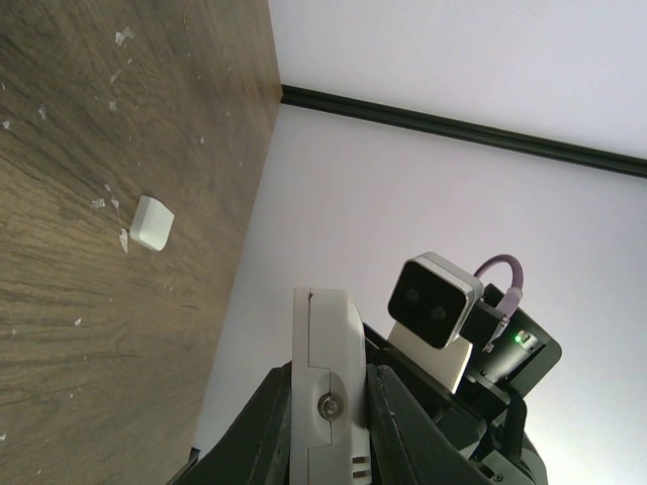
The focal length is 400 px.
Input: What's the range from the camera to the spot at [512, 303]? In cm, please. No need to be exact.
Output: Maybe 23 cm.
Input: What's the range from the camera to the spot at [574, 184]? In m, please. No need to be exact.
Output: Estimated at 0.84 m.
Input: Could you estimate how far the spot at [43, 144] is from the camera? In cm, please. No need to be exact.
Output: I'd say 21 cm.
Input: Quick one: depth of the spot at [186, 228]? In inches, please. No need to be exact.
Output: Roughly 17 in from the viewpoint.
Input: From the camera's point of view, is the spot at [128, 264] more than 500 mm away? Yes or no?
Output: no
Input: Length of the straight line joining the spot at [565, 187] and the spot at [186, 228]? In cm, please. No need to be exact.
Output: About 78 cm.
